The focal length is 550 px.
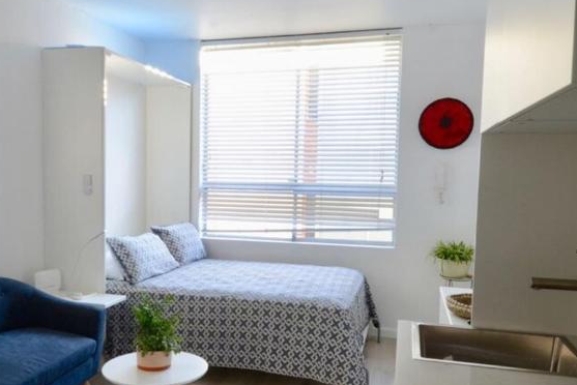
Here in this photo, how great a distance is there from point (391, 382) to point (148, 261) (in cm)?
194

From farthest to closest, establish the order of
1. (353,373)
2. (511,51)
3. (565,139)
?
1. (353,373)
2. (565,139)
3. (511,51)

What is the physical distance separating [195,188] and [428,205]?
2.12 m

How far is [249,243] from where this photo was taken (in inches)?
200

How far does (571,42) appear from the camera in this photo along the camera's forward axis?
872mm

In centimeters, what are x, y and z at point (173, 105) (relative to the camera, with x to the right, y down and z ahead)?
(-110, -83, 515)

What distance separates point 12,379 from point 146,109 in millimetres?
3228

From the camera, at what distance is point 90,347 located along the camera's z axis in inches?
117

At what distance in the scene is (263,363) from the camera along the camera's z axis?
354cm

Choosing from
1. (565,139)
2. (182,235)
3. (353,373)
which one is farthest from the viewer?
(182,235)

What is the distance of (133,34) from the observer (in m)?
4.98

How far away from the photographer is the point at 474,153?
4692mm

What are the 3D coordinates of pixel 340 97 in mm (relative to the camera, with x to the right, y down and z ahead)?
(449, -845, 4986)

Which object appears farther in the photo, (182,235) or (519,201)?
(182,235)

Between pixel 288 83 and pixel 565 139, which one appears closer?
pixel 565 139

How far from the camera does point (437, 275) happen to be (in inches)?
189

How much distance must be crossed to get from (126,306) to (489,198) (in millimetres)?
2600

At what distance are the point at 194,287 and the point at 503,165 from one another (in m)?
2.35

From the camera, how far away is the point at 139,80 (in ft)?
15.9

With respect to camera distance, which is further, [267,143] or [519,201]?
[267,143]

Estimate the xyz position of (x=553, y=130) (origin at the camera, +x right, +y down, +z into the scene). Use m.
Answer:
(0.88, -0.20, 1.93)

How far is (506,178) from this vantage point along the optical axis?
2.10 m

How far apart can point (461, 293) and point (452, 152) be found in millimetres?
2205
